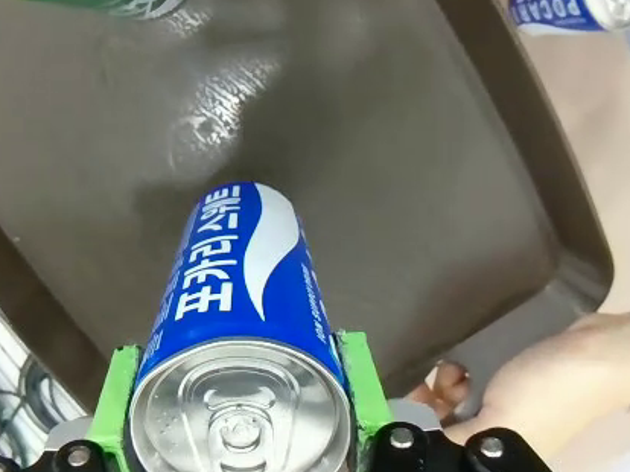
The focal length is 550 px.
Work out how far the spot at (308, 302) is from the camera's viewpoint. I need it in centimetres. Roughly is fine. ~14 centimetres.
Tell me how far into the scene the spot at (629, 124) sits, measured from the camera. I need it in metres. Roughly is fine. ~0.46 metres.
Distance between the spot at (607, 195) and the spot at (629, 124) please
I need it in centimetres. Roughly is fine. ~7 centimetres.
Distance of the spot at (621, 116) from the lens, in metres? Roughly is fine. ~0.46 metres.
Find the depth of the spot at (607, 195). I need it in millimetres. ~477 millimetres.
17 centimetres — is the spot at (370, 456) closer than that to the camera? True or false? True.
